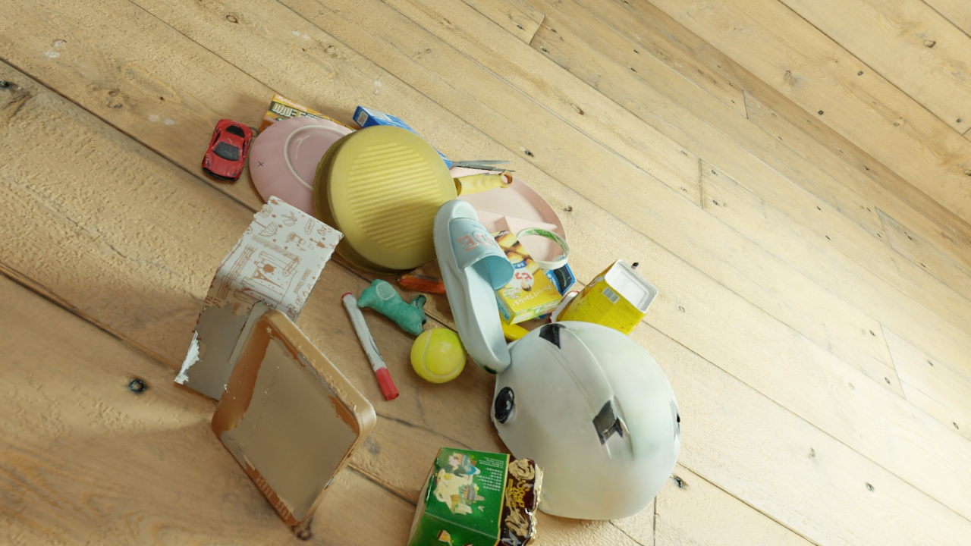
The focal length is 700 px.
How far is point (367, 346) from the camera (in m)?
0.800
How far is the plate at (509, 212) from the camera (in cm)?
110.6
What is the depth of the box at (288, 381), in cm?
63.4
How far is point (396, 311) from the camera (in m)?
0.850
